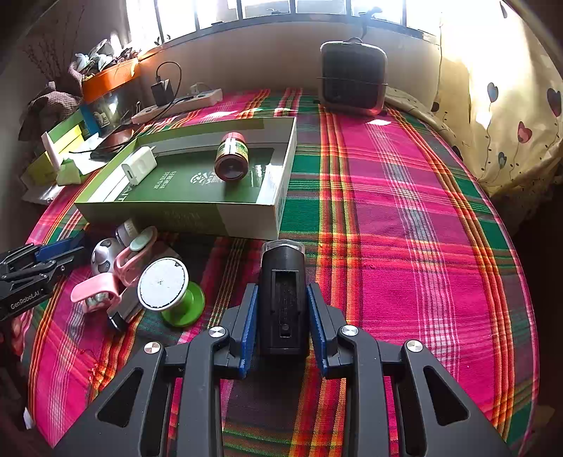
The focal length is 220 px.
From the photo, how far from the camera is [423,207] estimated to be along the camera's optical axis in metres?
0.169

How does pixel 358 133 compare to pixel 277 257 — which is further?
pixel 358 133

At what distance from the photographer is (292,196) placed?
0.187 m

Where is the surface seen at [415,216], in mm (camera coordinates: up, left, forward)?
(17, -119, 163)

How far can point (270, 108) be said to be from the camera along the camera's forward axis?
1.162 feet

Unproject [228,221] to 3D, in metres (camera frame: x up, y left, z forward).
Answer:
(0.010, 0.035, 0.146)

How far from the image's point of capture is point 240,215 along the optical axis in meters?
0.140

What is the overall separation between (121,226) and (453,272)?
0.876 ft

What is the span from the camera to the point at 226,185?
20.1 cm

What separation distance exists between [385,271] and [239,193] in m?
0.138

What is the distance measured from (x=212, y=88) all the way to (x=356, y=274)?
25.38 inches

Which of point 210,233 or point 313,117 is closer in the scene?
point 210,233

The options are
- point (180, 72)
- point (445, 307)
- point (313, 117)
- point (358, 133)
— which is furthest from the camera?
point (180, 72)

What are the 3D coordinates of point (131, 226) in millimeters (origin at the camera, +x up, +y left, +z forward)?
(8, 119, 144)

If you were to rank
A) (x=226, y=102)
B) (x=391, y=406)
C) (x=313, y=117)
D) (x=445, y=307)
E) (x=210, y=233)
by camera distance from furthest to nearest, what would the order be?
(x=226, y=102) > (x=313, y=117) > (x=210, y=233) > (x=445, y=307) > (x=391, y=406)

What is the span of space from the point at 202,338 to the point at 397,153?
0.279 meters

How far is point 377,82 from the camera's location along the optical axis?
257 millimetres

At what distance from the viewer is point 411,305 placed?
0.116 m

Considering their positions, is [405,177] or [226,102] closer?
[405,177]

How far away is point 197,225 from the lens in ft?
0.509

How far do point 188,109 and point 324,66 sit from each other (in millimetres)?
322

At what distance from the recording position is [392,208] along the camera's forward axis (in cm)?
17.1

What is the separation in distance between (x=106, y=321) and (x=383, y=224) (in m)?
0.236
